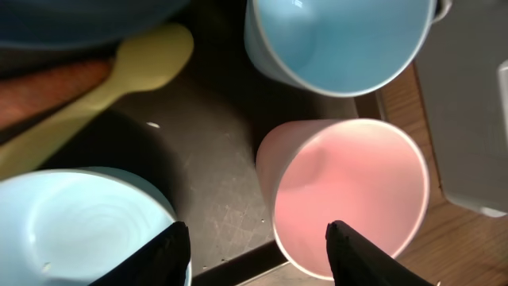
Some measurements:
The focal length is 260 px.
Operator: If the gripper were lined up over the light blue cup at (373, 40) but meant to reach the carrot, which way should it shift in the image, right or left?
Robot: left
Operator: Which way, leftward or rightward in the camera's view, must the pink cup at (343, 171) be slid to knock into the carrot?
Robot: leftward
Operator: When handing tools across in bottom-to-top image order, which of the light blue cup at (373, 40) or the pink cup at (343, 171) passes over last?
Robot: the light blue cup
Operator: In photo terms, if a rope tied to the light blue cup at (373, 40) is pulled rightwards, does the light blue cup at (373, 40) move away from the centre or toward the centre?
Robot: away from the centre
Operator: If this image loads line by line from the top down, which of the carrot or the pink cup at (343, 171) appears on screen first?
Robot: the carrot
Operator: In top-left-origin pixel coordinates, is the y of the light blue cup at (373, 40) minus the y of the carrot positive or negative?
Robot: negative
